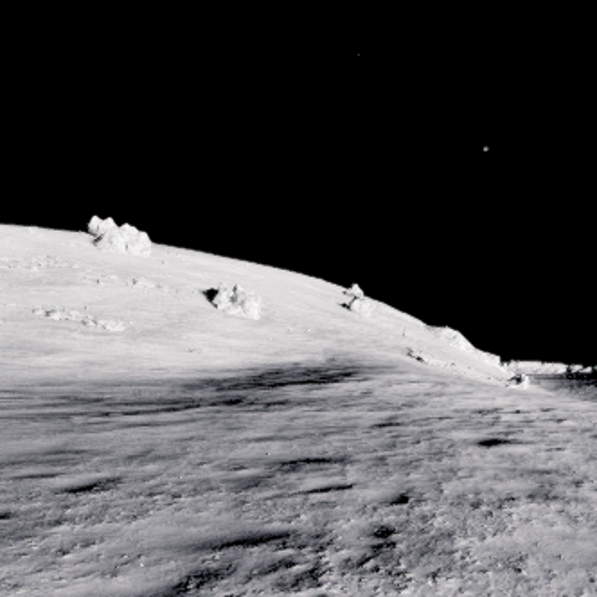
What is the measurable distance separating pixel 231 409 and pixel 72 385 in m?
11.1

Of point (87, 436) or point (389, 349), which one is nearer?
point (87, 436)

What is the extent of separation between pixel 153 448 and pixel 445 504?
5.88 metres

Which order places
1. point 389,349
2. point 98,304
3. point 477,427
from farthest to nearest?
point 389,349 > point 98,304 > point 477,427

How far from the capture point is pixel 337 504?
23.2 feet

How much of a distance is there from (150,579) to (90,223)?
83.0 metres

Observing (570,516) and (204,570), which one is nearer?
(204,570)

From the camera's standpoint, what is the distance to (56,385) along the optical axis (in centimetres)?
2528

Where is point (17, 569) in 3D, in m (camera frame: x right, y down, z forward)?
(-2.30, 2.30, 5.11)

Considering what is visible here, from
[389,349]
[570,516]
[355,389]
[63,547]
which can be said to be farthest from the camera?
[389,349]

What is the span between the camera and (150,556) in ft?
17.6

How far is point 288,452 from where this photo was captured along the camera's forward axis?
10636 millimetres

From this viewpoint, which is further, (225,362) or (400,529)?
(225,362)

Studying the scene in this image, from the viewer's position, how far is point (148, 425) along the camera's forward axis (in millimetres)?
13951

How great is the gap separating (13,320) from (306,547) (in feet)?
141

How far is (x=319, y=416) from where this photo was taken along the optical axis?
1594cm

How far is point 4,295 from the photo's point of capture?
166 feet

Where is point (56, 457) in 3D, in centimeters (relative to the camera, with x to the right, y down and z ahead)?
(-383, 265, 993)

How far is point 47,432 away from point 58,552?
7.70 metres

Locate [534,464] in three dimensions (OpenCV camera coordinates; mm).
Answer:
(4331, 3074, 9786)

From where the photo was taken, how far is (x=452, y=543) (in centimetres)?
558

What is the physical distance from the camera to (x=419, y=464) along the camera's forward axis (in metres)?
9.54

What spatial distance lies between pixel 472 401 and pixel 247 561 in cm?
1702
